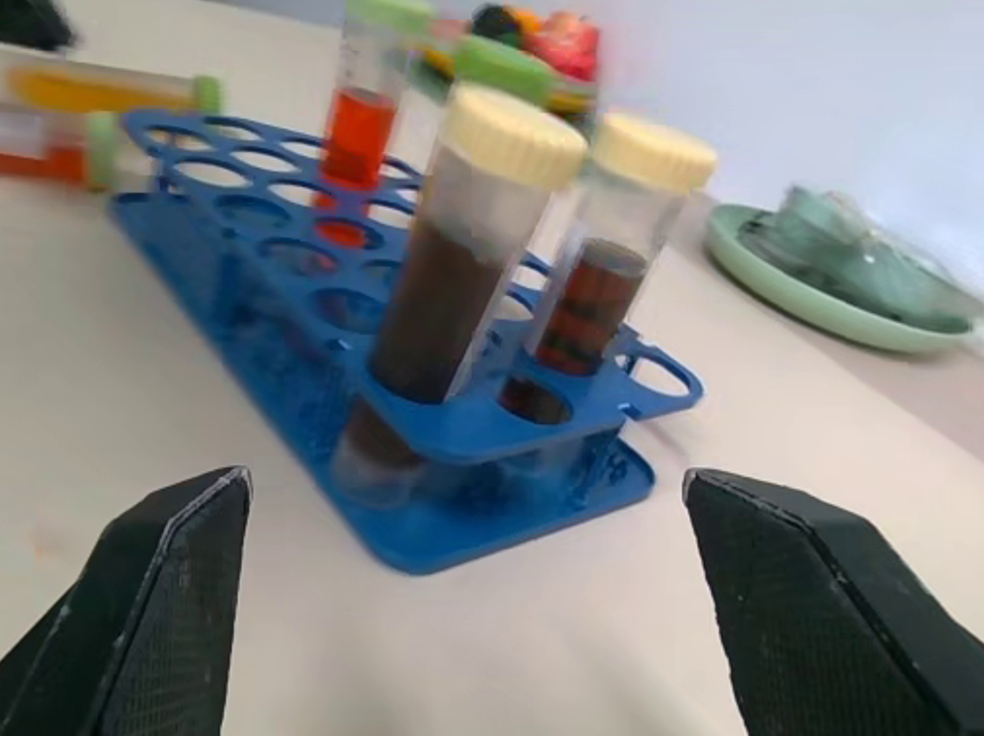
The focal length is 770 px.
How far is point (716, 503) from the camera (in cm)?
9.4
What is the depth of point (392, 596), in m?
0.21
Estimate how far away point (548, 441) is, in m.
0.22
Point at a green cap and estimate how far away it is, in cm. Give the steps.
Pixel: (484, 61)
Endpoints: (457, 54), (551, 85)
Size in the image = √((551 - 457)² + (85 - 54)²) = 99 px
Physical size ≈ 3.2 cm
Depth = focal length · physical size / size in the image = 770 · 3.2 / 99 = 24.9 cm
